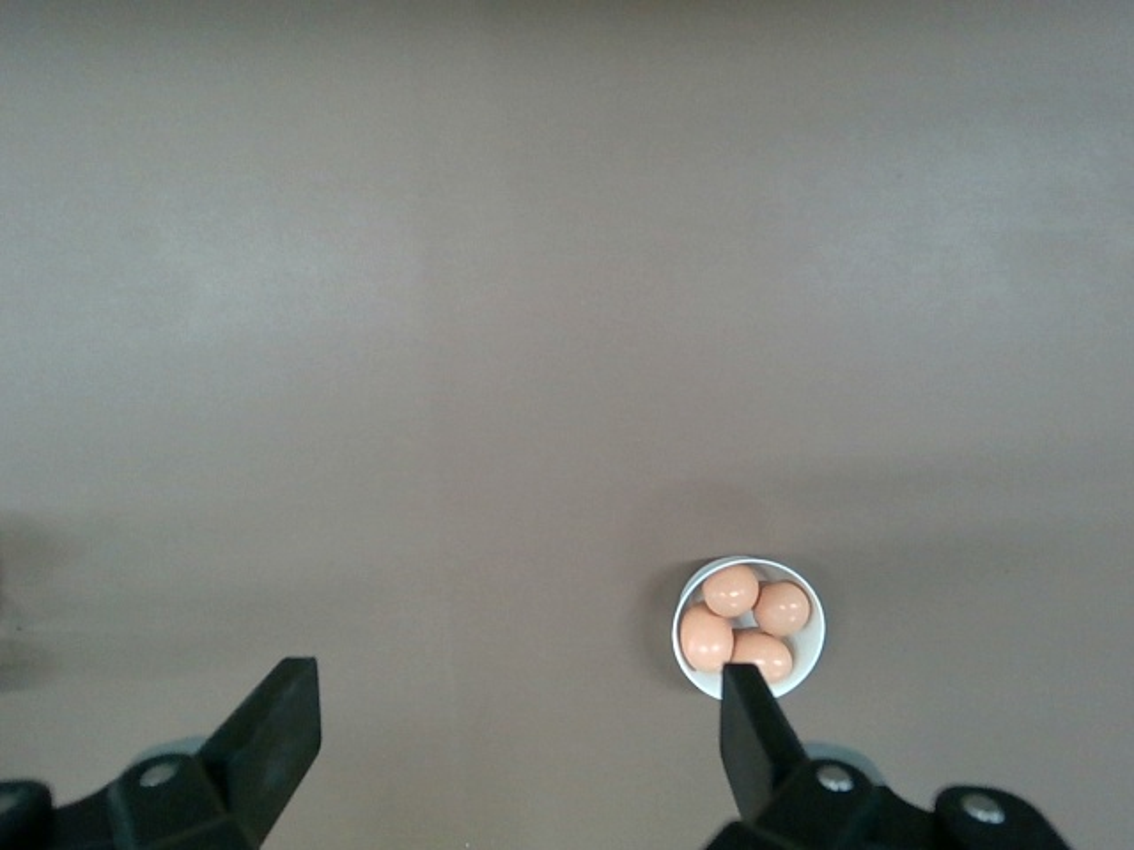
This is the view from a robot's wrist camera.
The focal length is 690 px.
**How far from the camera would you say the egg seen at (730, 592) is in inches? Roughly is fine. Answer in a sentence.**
The distance between the camera and the egg seen at (730, 592) comes out to 20 inches.

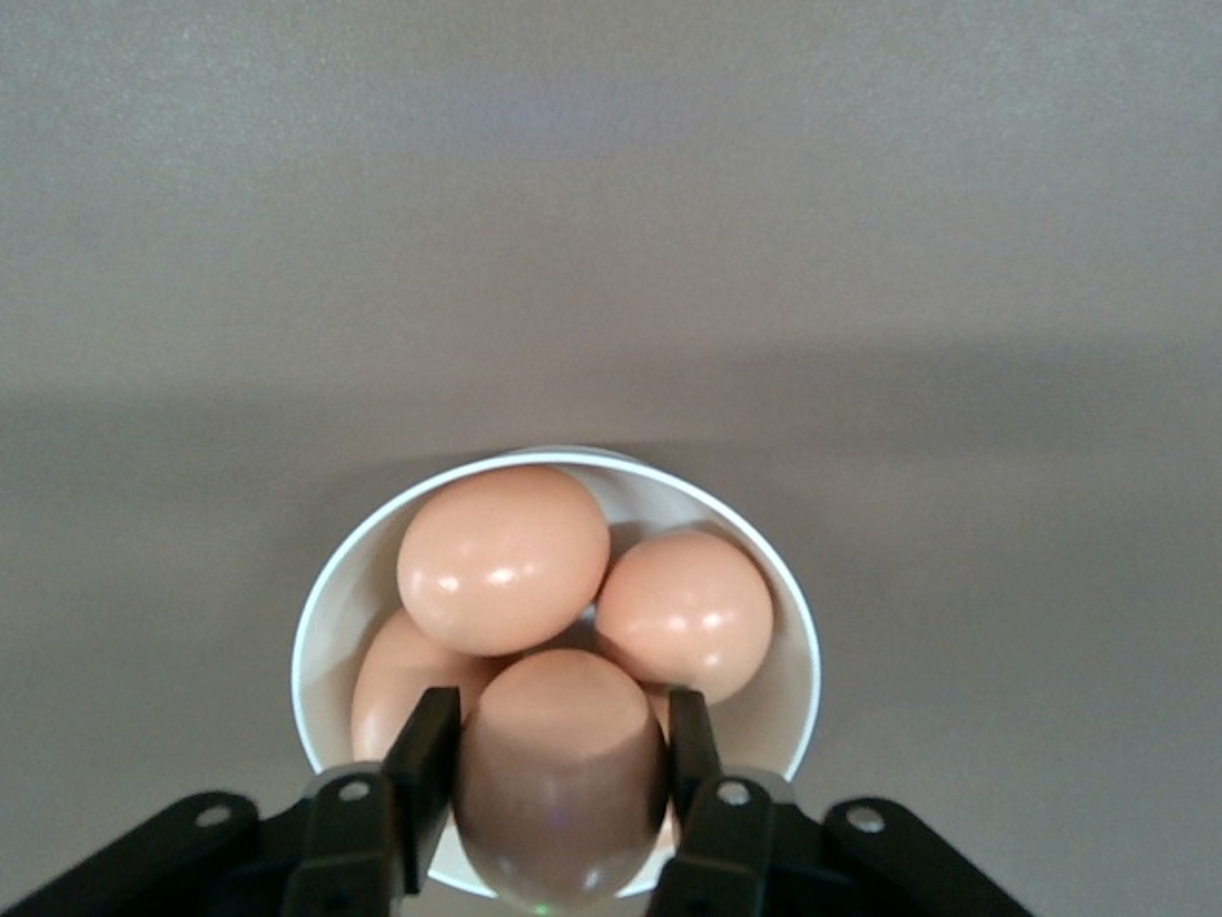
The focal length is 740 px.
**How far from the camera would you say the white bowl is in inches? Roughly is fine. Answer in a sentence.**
The distance between the camera and the white bowl comes out to 7 inches.

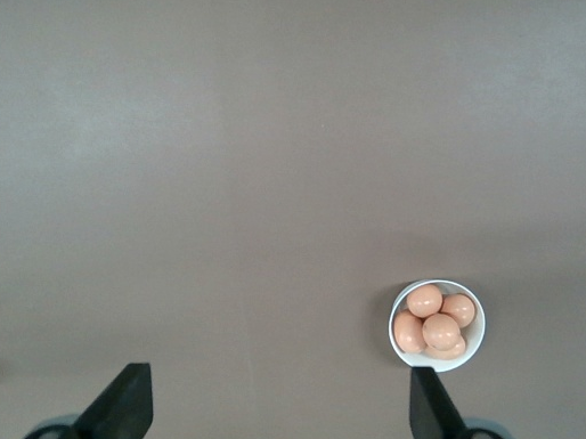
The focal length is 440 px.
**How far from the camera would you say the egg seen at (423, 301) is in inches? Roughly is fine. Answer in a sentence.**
The distance between the camera and the egg seen at (423, 301) comes out to 21 inches.

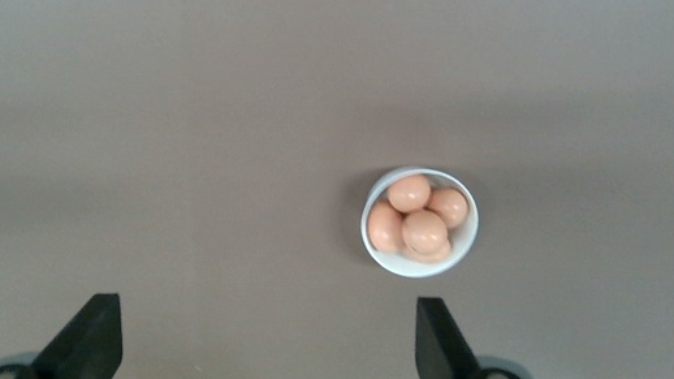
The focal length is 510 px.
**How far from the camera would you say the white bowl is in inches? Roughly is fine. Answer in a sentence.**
The distance between the camera and the white bowl comes out to 20 inches.

